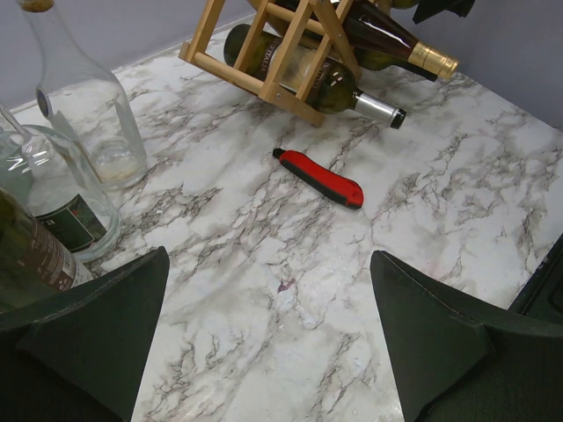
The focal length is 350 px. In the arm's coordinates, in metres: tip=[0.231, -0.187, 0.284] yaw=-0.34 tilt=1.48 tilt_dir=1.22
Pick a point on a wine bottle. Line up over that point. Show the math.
Wine bottle: pixel (335, 92)
Going straight down, the gripper lands at: (261, 376)
Error right in the image ≈ 0.092 m
Error up in the image ≈ 0.353 m
Image right, in the arm's axes = (cos(yaw), sin(yaw)) = (cos(-0.34), sin(-0.34)) = (0.943, -0.333)
Image up, in the arm's axes = (-sin(yaw), cos(yaw)) = (0.333, 0.943)
Move = error right × image right + error up × image up = 0.092 × (0.943, -0.333) + 0.353 × (0.333, 0.943) = (0.204, 0.302) m
New position = tip + move = (0.231, -0.187) + (0.204, 0.302) = (0.435, 0.115) m
Distance to move = √(0.204² + 0.302²) = 0.364 m
Lined up to begin with (within 0.02 m)? 0.364 ≥ 0.02, so no
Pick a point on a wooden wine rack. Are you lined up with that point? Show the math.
Wooden wine rack: pixel (276, 13)
Going straight down, the gripper lands at: (261, 376)
Error right in the image ≈ 0.003 m
Error up in the image ≈ 0.422 m
Image right, in the arm's axes = (cos(yaw), sin(yaw)) = (cos(-0.34), sin(-0.34)) = (0.943, -0.333)
Image up, in the arm's axes = (-sin(yaw), cos(yaw)) = (0.333, 0.943)
Move = error right × image right + error up × image up = 0.003 × (0.943, -0.333) + 0.422 × (0.333, 0.943) = (0.143, 0.397) m
New position = tip + move = (0.231, -0.187) + (0.143, 0.397) = (0.374, 0.210) m
Distance to move = √(0.143² + 0.397²) = 0.422 m
Lined up (within 0.02 m)? 0.422 ≥ 0.02, so no
